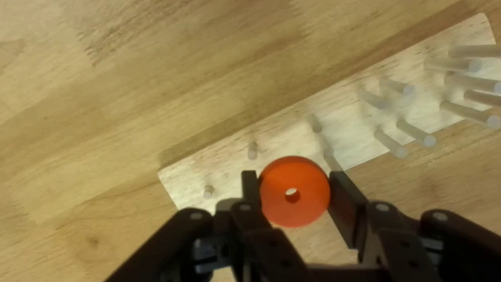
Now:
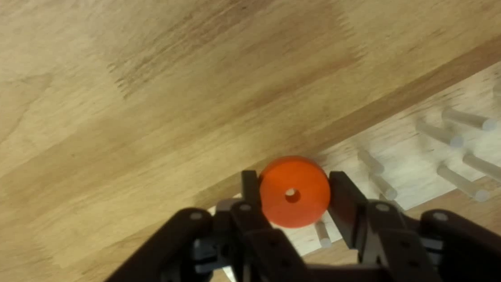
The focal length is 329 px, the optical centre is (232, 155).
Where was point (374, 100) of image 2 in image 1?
[319, 74]
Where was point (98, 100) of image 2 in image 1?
[69, 66]
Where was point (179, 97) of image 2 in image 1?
[144, 66]
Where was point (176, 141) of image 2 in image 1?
[141, 107]
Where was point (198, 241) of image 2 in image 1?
on the gripper
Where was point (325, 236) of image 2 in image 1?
hidden
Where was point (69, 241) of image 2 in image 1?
[44, 198]
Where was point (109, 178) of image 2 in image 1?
[80, 140]
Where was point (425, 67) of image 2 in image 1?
[364, 46]
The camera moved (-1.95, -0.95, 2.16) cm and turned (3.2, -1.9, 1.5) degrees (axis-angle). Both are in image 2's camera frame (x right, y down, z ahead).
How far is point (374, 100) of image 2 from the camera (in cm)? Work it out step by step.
In image 1: (319, 74)
Lens distortion: small
Without the rotation = (319, 74) rotated by (-3.2, 1.9, -1.5) degrees = (328, 90)
Shift in x = 328 - 374 = -46 px
Pixels from centre = 328 - 232 = 96 px
Depth = (focal length · move right - pixels from centre · move ahead) / shift = (329 · (-1.95) - 96 · 2.16) / (-46) = (-641.55 - 207.36) / (-46) = -848.91 / (-46) = 18.5 cm
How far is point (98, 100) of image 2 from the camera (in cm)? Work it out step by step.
In image 1: (69, 66)
Lens distortion: small
Without the rotation = (69, 66) rotated by (-3.2, 1.9, -1.5) degrees = (82, 91)
Shift in x = 82 - 98 = -16 px
Pixels from centre = 82 - 232 = -150 px
Depth = (focal length · move right - pixels from centre · move ahead) / shift = (329 · (-1.95) - (-150) · 2.16) / (-16) = (-641.55 - (-324)) / (-16) = -317.55 / (-16) = 19.8 cm
